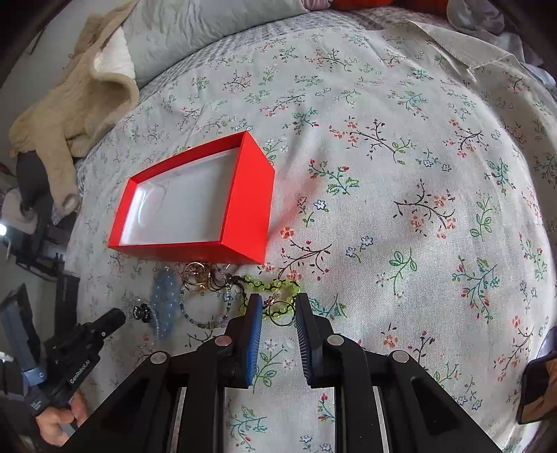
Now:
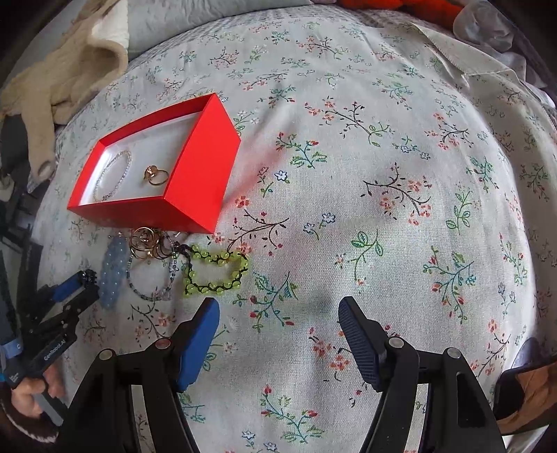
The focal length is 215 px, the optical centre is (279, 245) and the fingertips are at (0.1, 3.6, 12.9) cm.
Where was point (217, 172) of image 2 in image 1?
[259, 207]
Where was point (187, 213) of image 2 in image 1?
[239, 251]
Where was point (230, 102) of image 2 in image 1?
[256, 131]
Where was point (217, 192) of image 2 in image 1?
[262, 226]
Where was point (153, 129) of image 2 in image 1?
[186, 166]
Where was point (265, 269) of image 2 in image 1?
[315, 292]
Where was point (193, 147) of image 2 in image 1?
[238, 188]
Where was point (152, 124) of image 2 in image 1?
[184, 162]
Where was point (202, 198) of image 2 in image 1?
[250, 234]
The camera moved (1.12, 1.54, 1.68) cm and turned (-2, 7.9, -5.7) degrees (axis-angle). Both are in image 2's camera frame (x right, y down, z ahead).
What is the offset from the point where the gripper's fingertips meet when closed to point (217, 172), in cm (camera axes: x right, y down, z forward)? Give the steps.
Same point in image 1: (259, 207)
Lens distortion: too large to triangulate
Depth: about 14.8 cm
Right of the camera: about -4.6 cm
Down from the camera: about -5.4 cm
From the fingertips = (right, down, depth) - fingertips = (-4.6, -5.4, 14.8) - (0.1, 3.6, 12.9) = (-4.7, -9.0, 1.9) cm
Between the fingers? no
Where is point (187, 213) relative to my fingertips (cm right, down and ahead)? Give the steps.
Same point in image 1: (239, 251)
Lens distortion: too large to triangulate
Depth: about 12.1 cm
Right of the camera: about -5.6 cm
Down from the camera: about -1.9 cm
From the fingertips = (right, down, depth) - fingertips = (-5.6, -1.9, 12.1) - (0.1, 3.6, 12.9) = (-5.7, -5.5, -0.8) cm
Between the fingers? no
